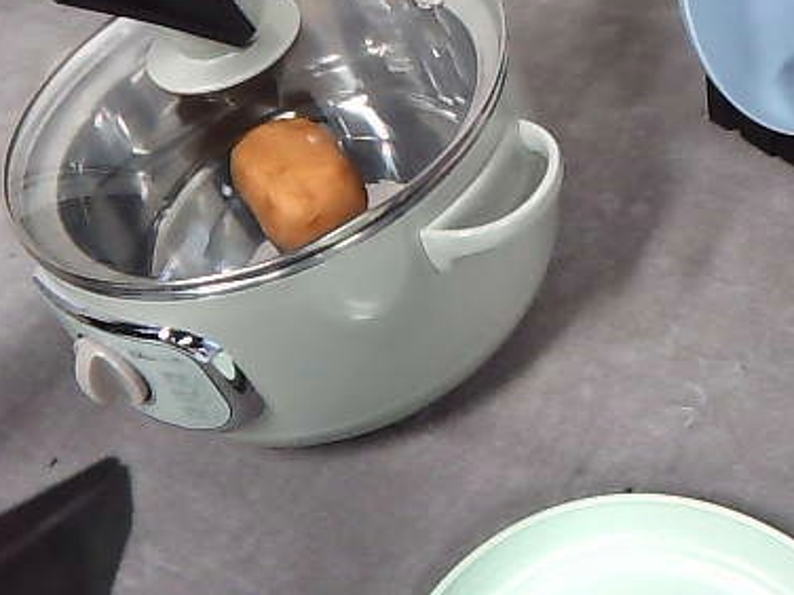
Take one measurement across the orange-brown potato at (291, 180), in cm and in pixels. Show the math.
True size ≈ 5.3 cm
Edge pixels: (249, 208), (340, 150)
Size in the image = √((340 − 249)² + (208 − 150)²) = 108 px
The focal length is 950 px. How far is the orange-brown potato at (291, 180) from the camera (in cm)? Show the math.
Depth = focal length × true size / size in the image = 950 × 5.3 / 108 = 46.6 cm
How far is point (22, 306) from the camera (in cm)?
58.2
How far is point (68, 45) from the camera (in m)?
0.774
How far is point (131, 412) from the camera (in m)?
0.509
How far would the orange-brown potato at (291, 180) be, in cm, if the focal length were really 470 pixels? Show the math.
Depth = focal length × true size / size in the image = 470 × 5.3 / 108 = 23.1 cm
